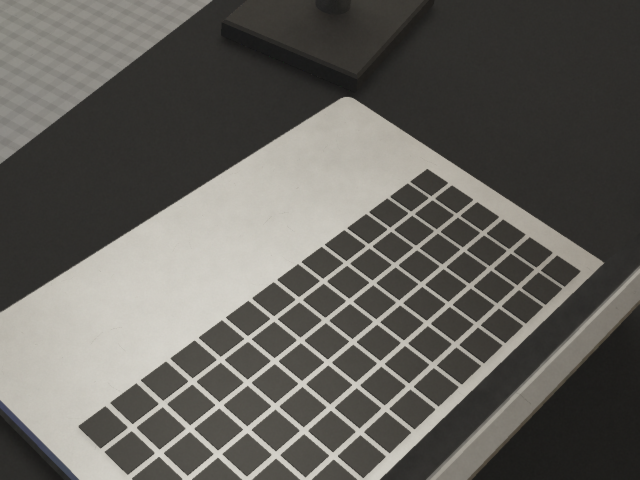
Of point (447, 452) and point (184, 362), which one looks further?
point (184, 362)

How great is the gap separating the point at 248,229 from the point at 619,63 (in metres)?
0.33

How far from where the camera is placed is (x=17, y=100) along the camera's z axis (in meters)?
1.93

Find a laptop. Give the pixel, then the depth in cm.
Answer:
(310, 322), 53.6 cm

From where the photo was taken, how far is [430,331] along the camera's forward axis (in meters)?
0.54

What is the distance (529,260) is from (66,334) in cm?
25.5

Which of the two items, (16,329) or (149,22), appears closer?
(16,329)

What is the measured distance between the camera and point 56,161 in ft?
2.02

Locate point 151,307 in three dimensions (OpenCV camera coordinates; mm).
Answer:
(-87, 35, 534)

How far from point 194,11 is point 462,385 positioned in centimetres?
178.1

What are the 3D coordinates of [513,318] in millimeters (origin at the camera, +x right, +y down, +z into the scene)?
(103, 42, 553)

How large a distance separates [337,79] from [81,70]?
56.02 inches

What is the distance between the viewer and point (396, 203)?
60.4 cm

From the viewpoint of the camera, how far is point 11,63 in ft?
6.57

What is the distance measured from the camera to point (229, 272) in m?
0.56

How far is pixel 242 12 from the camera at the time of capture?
71.3cm

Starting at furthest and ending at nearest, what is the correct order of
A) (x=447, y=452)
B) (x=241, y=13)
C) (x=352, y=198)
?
(x=241, y=13) → (x=352, y=198) → (x=447, y=452)

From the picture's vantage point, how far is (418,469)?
33.9cm
